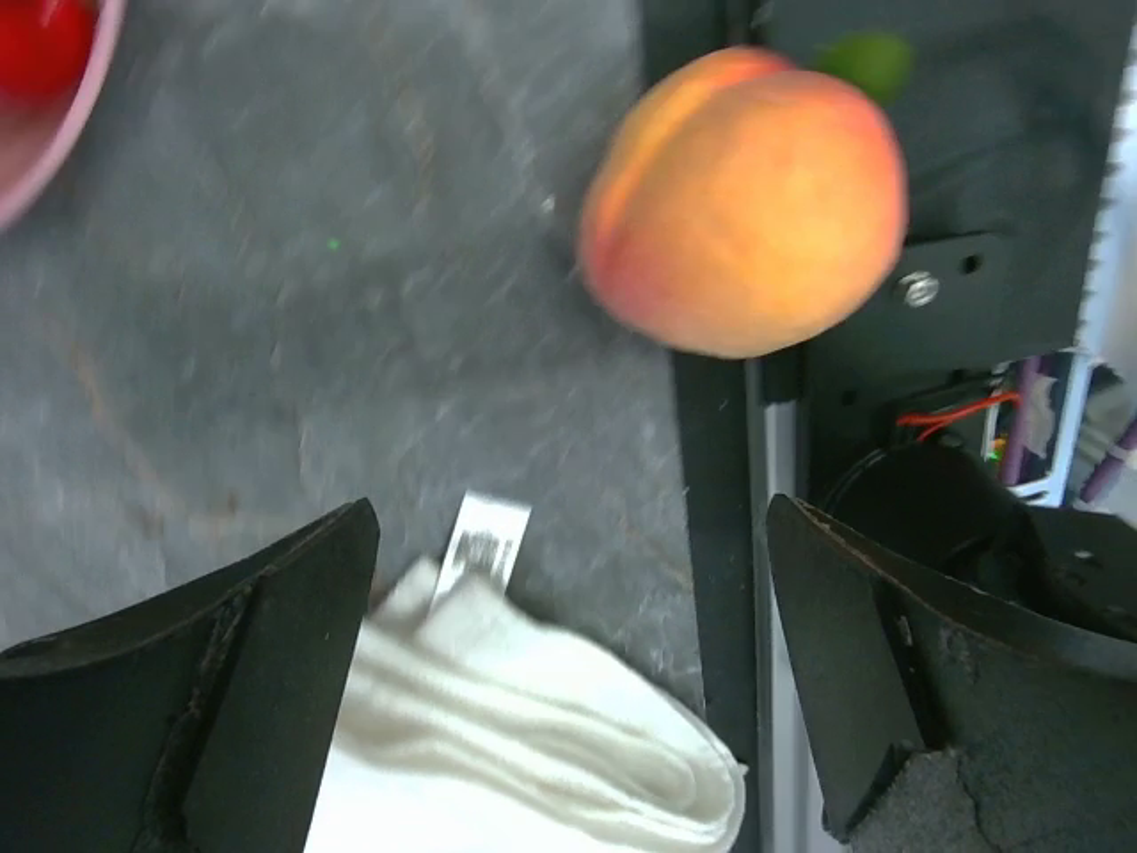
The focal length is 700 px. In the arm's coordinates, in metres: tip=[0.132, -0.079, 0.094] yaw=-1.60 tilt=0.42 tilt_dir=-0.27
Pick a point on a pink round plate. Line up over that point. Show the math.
Pink round plate: at (38, 141)
Going straight down, the gripper lands at: (545, 360)
Gap right in the image ≈ -0.116 m
Gap up in the image ≈ 0.072 m
Image right, in the arm's axes = (cos(yaw), sin(yaw)) = (cos(-1.60), sin(-1.60)) = (-0.029, -1.000)
Image up, in the arm's axes = (-sin(yaw), cos(yaw)) = (1.000, -0.029)
Move = gap right * image right + gap up * image up = -0.116 * (-0.029, -1.000) + 0.072 * (1.000, -0.029) = (0.075, 0.114) m
Target = tip + move = (0.132, -0.079) + (0.075, 0.114) = (0.207, 0.035) m
Length of the move = sqrt(0.075^2 + 0.114^2) = 0.136 m
Already lined up (within 0.02 m)? 0.136 >= 0.02, so no
